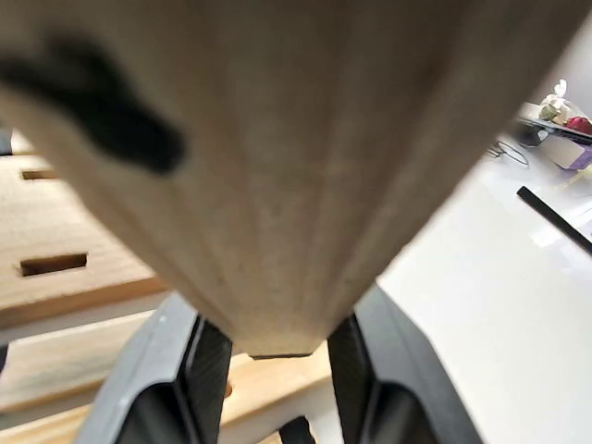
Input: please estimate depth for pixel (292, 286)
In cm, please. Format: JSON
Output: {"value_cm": 5}
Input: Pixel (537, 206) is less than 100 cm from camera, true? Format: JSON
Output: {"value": true}
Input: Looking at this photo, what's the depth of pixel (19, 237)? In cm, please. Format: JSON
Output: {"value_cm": 18}
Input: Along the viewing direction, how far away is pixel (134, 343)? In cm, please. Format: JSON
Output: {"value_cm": 6}
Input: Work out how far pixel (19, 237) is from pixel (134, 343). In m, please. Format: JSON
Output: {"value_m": 0.19}
